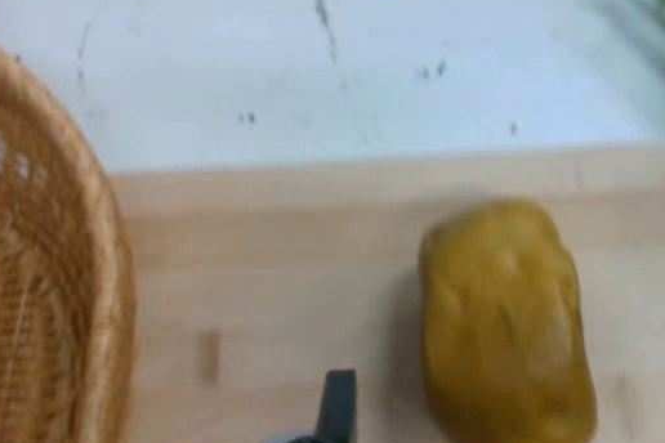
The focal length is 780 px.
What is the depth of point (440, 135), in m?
0.34
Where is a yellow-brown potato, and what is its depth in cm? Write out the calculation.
Location: (509, 330)
Edges: (422, 353), (583, 329)
Span in pixels = √((583 − 422)² + (353 − 329)²) = 163 px
Actual span ≈ 5.0 cm
Depth = focal length × actual span / span in pixels = 780 × 5.0 / 163 = 23.9 cm
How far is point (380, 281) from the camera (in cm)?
30.8
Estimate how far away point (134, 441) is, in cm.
29.1
